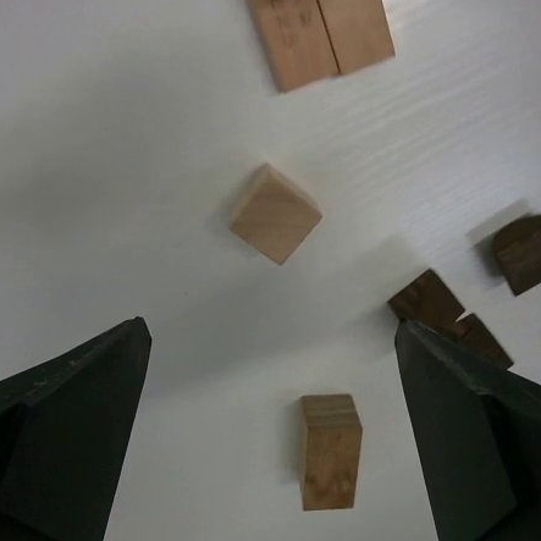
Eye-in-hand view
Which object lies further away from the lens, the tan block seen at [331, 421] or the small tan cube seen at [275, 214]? the tan block
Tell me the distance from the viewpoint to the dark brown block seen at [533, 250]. 9.3in
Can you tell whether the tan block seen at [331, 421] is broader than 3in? nope
